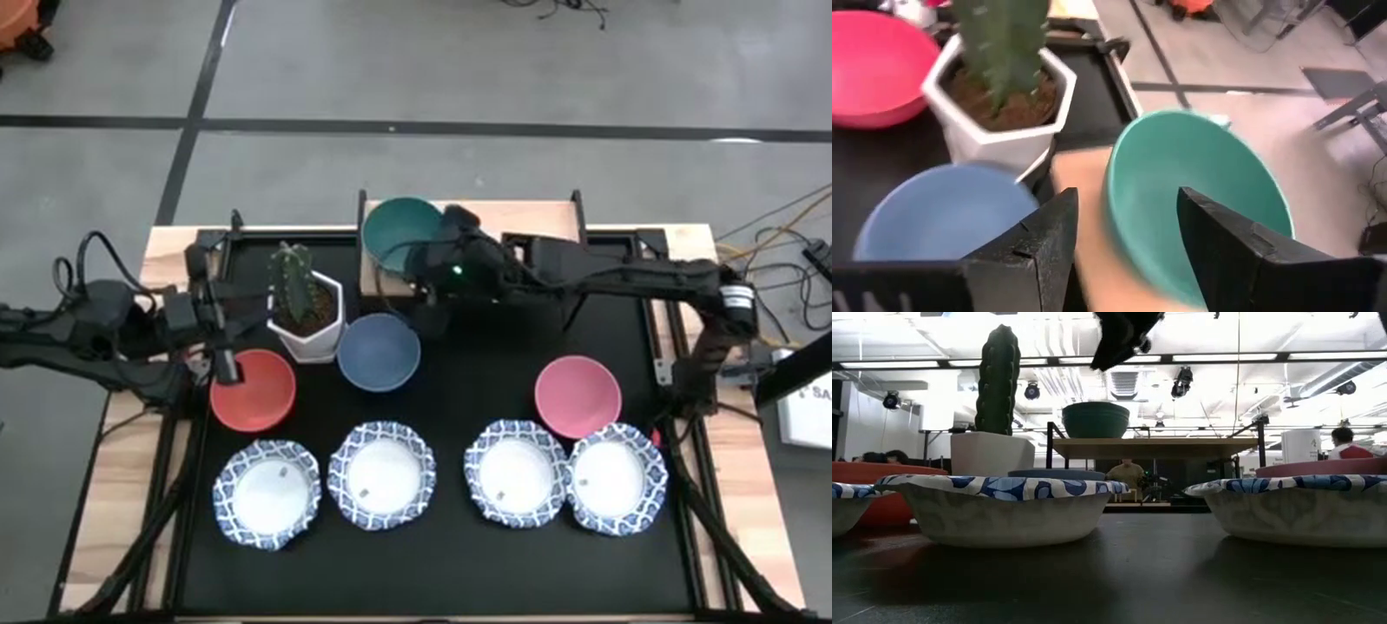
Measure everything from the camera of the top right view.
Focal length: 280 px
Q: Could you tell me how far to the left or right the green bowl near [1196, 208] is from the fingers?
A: 17 millimetres to the right or so.
